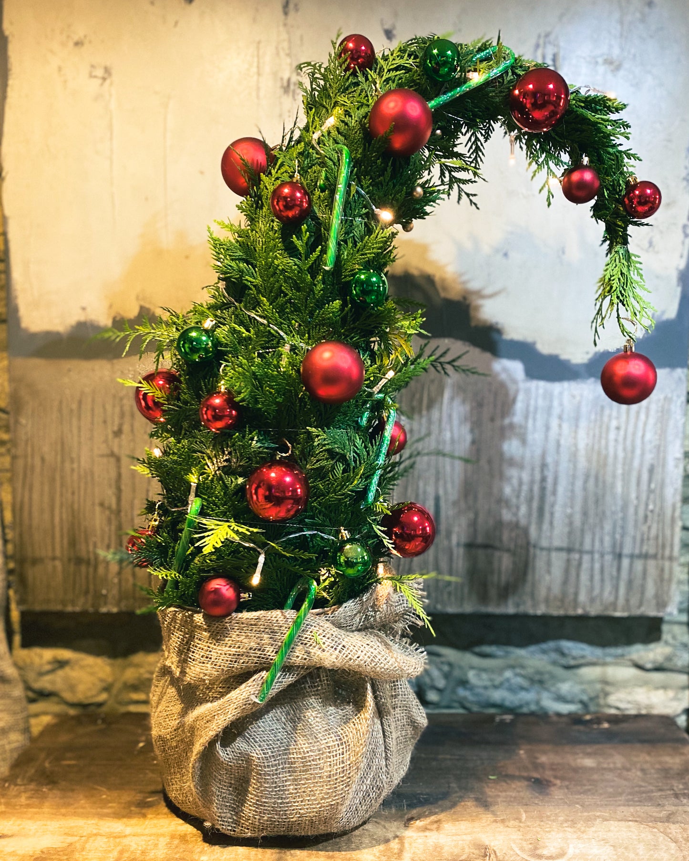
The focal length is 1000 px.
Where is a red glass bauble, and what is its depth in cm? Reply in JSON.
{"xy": [402, 120], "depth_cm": 92.7}
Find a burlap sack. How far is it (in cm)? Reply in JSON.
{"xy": [301, 720], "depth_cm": 97.6}
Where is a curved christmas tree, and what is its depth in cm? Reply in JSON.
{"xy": [335, 324], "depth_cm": 96.0}
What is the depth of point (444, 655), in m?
1.323
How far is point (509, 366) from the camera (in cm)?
125.5
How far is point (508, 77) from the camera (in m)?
1.002
